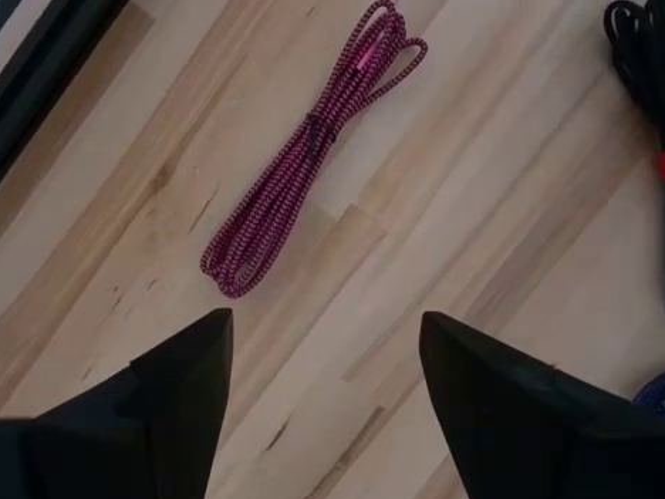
Which of the surface at (525, 219) and the surface at (19, 322) is at the front, depth-wise?
The surface at (19, 322)

Which of the surface at (452, 412) and the surface at (561, 151) is at the front, depth-wise?
The surface at (452, 412)

what is distance of the surface at (647, 73) to the camera
Give it in inches.
10.1 in

Along the viewing direction, how far away is the surface at (247, 246)? Give it in inches.
9.5 in

i need the depth for the surface at (419, 277)
Give it in inches.
10.5 in

Distance from the surface at (19, 322) to the surface at (452, 412)? Give it in inches.
9.4 in

I want to know how far the surface at (419, 277) is from the surface at (247, 246). Give it in inches.
3.9 in

